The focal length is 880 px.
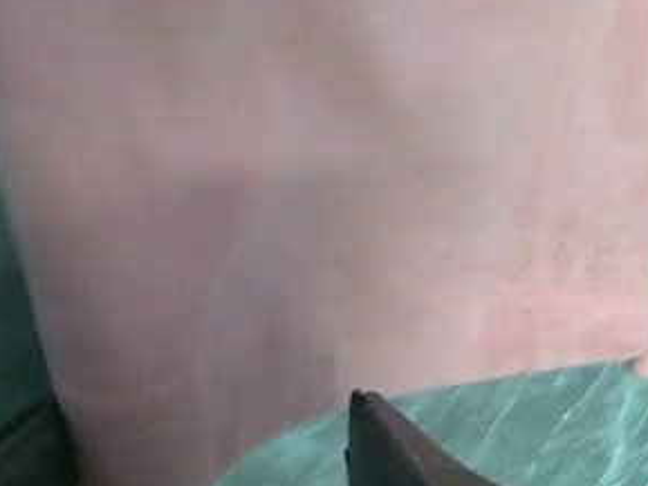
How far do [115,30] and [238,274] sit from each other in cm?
4.6

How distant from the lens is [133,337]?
138 mm

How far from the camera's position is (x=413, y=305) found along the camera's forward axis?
0.174 metres

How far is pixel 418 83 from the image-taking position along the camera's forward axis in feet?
0.509

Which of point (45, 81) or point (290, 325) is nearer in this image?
point (45, 81)

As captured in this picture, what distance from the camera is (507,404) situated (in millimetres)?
215

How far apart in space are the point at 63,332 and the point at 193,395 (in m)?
0.027

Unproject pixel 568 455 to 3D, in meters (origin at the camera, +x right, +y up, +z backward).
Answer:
(0.065, -0.058, -0.240)

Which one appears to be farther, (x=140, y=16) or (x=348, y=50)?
(x=348, y=50)

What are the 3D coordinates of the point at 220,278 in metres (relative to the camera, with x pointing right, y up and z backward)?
(-0.017, -0.006, -0.146)

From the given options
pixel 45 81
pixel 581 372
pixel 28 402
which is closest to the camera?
pixel 45 81

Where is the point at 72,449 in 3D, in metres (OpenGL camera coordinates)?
(-0.041, -0.034, -0.138)

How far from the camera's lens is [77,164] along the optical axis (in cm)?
12.6

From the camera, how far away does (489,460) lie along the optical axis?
221 millimetres

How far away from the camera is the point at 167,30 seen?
127mm

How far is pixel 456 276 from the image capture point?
17.7 cm

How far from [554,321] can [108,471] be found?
10.1cm

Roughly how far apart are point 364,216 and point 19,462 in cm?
7.7

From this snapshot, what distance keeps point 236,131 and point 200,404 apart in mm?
47

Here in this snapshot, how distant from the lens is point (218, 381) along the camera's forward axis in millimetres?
152

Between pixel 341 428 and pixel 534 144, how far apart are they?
0.070m

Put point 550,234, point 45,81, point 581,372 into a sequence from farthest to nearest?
point 581,372 → point 550,234 → point 45,81

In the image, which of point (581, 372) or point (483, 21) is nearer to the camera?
point (483, 21)
